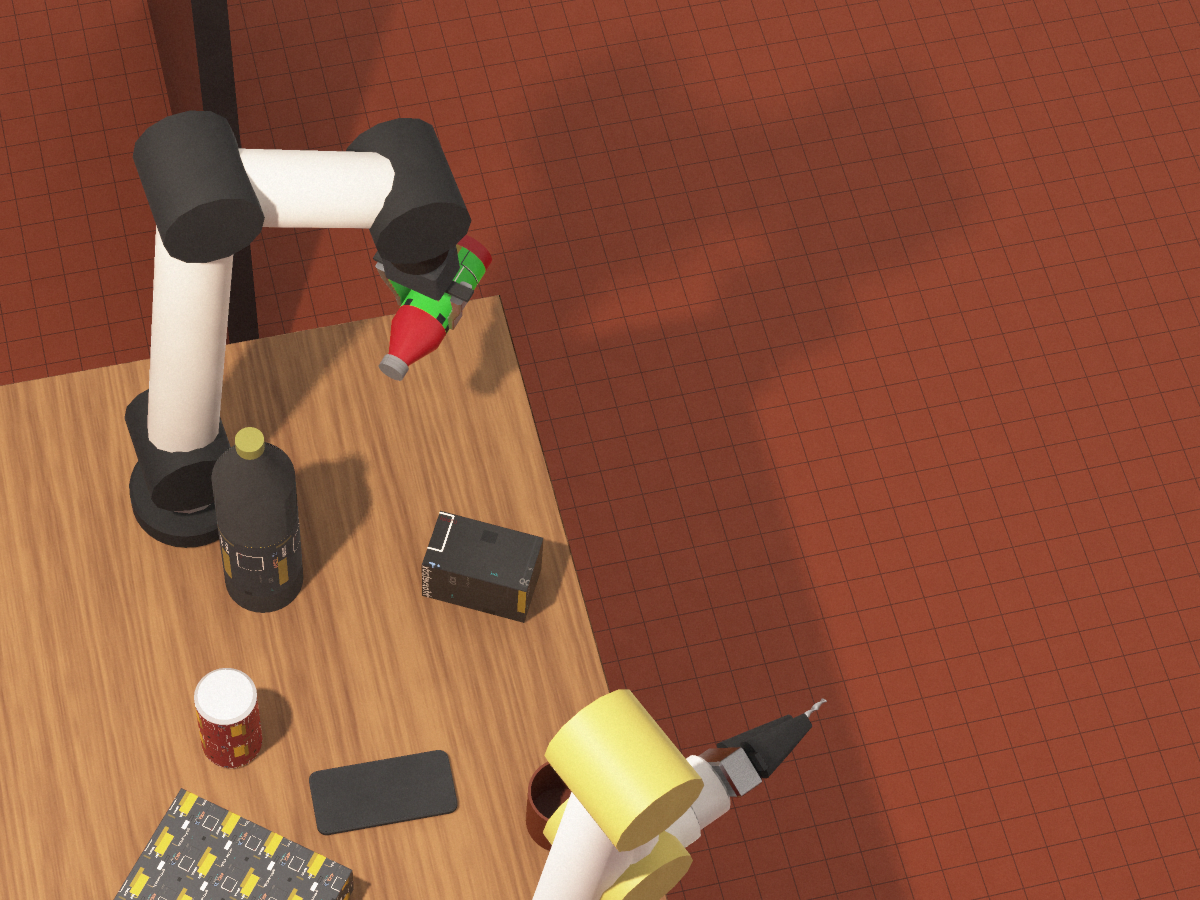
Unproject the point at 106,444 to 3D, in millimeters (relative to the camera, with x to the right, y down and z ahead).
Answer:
(-570, -6, 3283)

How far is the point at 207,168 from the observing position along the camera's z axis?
270.4 centimetres

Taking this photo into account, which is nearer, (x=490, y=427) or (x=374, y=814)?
(x=374, y=814)

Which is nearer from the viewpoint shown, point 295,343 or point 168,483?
point 168,483

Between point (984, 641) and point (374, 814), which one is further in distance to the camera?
point (984, 641)

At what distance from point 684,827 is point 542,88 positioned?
7.299 feet

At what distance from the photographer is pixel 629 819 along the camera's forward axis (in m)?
2.451

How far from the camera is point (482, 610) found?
319.7 centimetres

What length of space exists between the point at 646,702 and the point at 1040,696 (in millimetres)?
578

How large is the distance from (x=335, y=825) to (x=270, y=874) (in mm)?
110

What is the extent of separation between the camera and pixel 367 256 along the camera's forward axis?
4.483 metres

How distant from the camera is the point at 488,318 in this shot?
3.397 meters

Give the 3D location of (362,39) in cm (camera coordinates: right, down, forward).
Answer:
(-39.2, -67.8, 469.6)

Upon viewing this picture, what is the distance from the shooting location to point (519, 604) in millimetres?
3160

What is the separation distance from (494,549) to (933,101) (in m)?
1.813

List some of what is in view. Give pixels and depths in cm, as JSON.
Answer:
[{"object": "can", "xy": [228, 717], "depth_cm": 298.8}]

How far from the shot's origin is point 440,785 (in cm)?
308.5

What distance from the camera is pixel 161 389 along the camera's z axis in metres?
2.999
